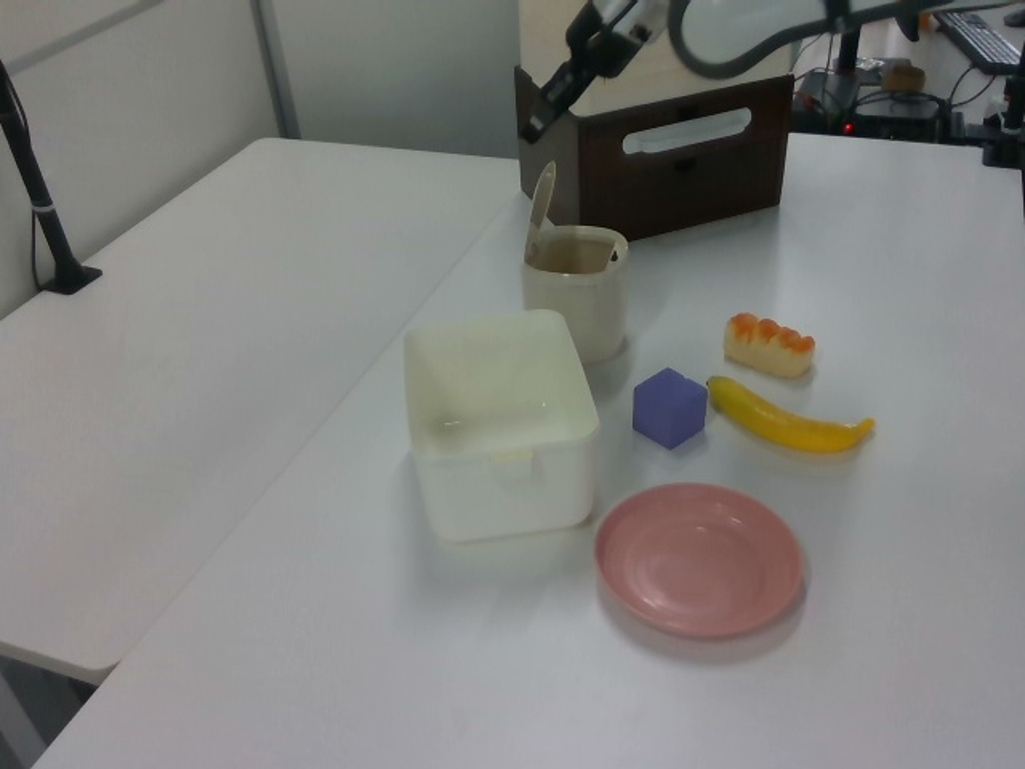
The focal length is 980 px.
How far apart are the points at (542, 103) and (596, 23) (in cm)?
10.2
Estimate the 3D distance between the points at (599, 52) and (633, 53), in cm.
3.7
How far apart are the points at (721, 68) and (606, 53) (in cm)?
16.9
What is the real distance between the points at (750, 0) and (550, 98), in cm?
25.8
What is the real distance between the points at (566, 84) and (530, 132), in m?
0.095
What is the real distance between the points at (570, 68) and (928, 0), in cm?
36.3
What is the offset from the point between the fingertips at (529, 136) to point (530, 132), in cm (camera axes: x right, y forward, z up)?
0.2, -1.8, 0.1
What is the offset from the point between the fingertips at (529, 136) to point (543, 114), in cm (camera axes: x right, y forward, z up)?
1.5, -5.7, 1.1
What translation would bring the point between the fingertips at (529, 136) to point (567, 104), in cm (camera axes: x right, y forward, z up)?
4.2, -6.1, 2.0
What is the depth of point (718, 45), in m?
0.874
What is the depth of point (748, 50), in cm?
87.4
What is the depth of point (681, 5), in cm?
88.1
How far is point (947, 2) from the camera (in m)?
0.827
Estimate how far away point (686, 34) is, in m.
0.883
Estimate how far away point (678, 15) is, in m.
0.886
